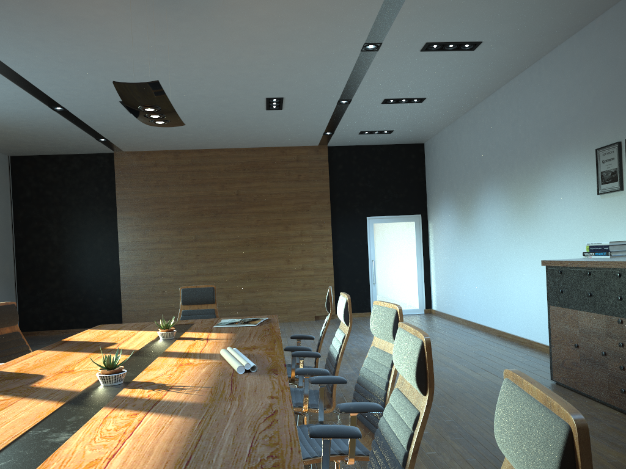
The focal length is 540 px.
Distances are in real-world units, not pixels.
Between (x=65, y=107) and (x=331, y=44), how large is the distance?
14.0 feet

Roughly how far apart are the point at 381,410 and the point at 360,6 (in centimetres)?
400

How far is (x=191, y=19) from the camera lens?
204 inches

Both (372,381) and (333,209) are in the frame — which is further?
(333,209)

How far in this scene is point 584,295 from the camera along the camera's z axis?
15.8 ft

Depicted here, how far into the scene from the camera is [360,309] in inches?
460

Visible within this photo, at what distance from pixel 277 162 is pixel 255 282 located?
2.57 metres

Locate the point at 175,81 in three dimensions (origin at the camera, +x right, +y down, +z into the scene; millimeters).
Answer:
(-1774, -2293, 6968)

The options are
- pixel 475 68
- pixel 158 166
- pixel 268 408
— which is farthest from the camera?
pixel 158 166

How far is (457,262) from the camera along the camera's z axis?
1008cm

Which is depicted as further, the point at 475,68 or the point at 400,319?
the point at 475,68

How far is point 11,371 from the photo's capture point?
318cm

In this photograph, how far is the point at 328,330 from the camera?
9973 millimetres

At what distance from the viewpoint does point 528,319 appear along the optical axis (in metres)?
7.42

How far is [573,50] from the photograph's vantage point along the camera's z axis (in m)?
6.07

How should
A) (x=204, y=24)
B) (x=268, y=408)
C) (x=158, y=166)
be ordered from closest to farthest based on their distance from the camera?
(x=268, y=408) → (x=204, y=24) → (x=158, y=166)

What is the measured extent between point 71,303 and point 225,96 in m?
6.05

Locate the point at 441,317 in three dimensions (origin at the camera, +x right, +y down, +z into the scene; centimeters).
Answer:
(262, 118, 1106)

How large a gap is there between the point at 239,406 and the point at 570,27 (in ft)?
18.6

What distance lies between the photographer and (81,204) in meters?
11.2

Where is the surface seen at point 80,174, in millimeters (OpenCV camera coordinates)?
(-4804, -1748, 11184)

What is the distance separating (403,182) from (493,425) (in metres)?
8.11

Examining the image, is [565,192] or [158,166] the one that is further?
[158,166]
